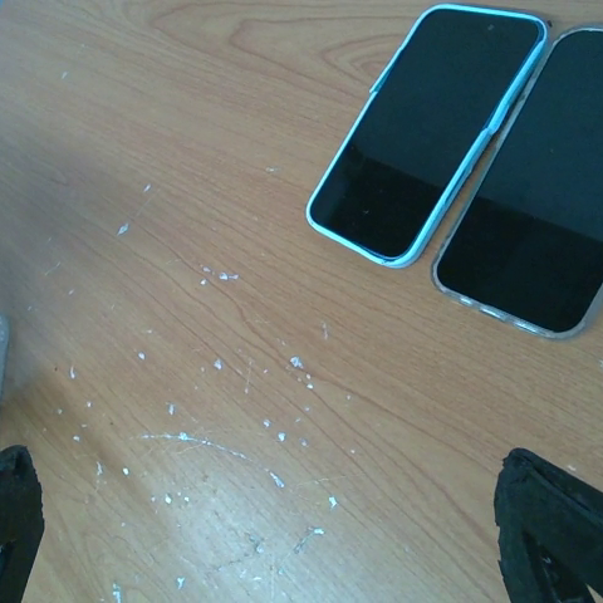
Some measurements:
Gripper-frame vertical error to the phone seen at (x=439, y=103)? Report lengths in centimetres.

You'd move 4.3 cm up.

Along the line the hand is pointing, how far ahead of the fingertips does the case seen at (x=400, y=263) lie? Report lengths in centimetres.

Still 17.3 cm.

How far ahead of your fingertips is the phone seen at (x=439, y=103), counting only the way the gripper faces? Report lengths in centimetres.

About 22.3 cm, forward only.

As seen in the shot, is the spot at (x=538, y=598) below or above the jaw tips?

In the shot, the spot at (x=538, y=598) is below the jaw tips.

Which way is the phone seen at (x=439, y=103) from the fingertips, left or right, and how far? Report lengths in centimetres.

That's 9.6 cm to the right.

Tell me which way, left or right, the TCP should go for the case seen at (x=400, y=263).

right

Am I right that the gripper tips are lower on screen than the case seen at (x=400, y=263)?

Yes.

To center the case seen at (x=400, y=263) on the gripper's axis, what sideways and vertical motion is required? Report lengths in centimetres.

You'd move 7.2 cm to the right and 3.2 cm down.

